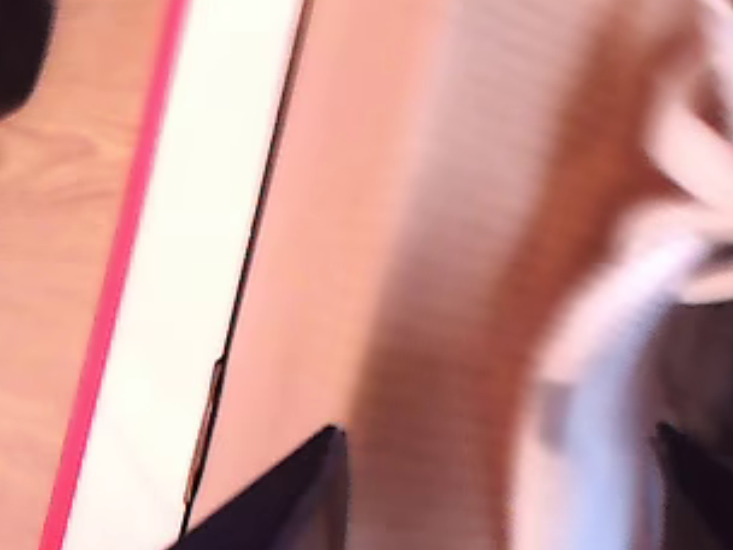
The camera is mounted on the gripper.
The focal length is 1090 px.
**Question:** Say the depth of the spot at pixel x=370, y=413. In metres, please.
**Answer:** about 0.168 m

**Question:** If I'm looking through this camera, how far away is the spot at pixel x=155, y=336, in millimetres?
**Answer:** about 350 mm

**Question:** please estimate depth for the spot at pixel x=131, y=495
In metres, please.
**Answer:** about 0.353 m

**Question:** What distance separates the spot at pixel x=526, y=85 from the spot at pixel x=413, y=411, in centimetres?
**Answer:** about 5.5 cm

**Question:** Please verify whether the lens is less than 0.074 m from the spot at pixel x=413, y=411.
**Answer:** no

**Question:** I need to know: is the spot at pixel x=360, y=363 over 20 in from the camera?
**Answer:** no

